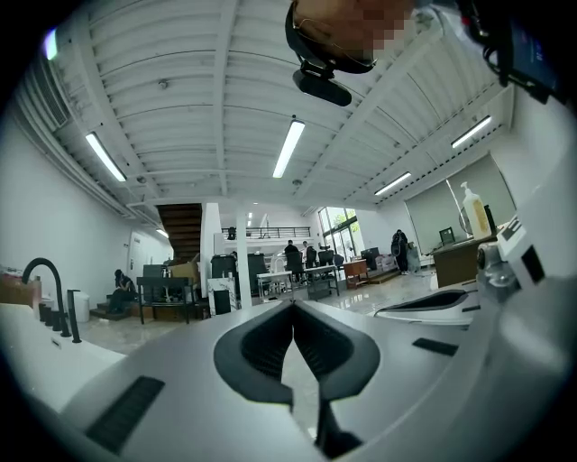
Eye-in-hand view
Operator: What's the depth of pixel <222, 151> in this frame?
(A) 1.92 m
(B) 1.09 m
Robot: (A)
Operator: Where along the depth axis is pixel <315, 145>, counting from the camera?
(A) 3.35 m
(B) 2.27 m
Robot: (B)
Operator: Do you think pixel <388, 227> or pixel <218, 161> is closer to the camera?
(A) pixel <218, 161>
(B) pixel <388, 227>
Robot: (A)
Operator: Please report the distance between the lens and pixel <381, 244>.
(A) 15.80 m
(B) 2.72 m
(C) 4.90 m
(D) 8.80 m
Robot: (C)
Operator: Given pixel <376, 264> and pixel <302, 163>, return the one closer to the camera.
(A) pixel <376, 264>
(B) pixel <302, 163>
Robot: (B)
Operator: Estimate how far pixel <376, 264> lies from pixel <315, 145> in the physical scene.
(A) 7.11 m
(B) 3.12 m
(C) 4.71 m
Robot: (C)
